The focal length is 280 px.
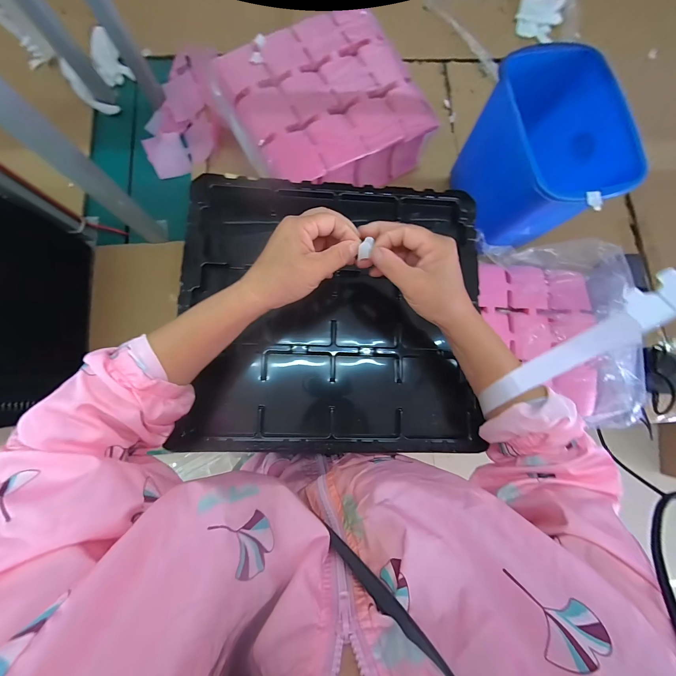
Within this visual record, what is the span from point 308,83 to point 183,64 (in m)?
0.336

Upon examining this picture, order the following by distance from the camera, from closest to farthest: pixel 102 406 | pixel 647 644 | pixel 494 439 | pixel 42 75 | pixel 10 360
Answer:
pixel 647 644, pixel 102 406, pixel 494 439, pixel 10 360, pixel 42 75

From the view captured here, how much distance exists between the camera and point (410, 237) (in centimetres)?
25.7

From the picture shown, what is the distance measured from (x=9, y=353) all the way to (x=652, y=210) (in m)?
1.790

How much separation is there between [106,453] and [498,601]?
291 mm

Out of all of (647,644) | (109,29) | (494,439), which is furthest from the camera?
(109,29)

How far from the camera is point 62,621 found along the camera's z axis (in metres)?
0.126

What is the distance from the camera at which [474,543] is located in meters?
0.201

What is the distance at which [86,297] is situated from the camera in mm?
557

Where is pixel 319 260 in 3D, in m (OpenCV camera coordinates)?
(-0.017, -0.068, 0.252)

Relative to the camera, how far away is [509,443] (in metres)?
0.294

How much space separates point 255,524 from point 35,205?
2.082 ft

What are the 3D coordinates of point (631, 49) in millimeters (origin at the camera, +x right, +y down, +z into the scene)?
(1227, -1208, 1191)

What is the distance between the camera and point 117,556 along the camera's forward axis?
0.158 m

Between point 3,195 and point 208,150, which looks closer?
point 3,195

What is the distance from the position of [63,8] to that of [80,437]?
109.1cm

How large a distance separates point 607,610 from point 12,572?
31.8cm

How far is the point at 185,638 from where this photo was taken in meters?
0.134

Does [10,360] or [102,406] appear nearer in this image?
[102,406]

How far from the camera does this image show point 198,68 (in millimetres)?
627

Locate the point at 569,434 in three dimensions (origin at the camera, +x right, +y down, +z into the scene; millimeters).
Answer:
(215, 89, 264)

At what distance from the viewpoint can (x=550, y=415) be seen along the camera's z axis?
261 mm

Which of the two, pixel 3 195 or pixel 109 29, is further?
pixel 109 29
